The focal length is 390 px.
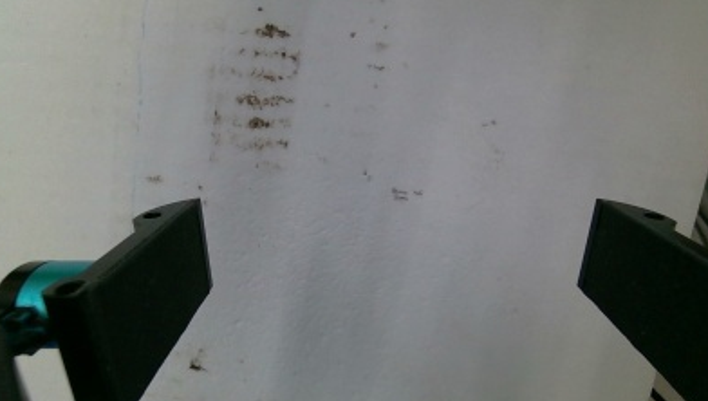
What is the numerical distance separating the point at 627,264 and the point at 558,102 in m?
0.141

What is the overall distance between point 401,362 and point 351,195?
0.096 meters

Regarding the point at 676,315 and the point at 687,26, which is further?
the point at 687,26

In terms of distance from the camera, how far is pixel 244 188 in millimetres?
202

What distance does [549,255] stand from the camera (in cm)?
20.9

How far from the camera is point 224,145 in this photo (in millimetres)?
199

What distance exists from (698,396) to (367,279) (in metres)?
0.150

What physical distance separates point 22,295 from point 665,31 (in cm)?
27.6

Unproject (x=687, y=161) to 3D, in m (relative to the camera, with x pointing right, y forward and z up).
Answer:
(0.178, 0.206, 0.021)

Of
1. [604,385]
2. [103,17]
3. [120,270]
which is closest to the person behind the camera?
[120,270]

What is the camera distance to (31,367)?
0.209 meters

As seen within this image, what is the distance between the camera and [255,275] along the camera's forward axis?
8.13 inches

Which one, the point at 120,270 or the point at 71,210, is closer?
the point at 120,270

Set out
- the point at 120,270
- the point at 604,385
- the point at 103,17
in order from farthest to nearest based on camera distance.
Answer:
the point at 604,385 → the point at 103,17 → the point at 120,270

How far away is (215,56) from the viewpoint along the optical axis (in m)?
0.195

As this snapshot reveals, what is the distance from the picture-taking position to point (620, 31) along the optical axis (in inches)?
7.81

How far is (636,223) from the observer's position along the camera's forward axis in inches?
3.25

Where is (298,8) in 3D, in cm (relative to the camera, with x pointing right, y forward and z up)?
(-2.7, 19.3, 9.5)

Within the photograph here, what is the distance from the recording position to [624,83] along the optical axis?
0.660 feet

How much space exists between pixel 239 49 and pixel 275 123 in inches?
1.58

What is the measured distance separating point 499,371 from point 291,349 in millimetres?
115

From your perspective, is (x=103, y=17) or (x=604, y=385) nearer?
(x=103, y=17)

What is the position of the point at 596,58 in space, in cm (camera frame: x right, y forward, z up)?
(12.5, 19.9, 7.3)
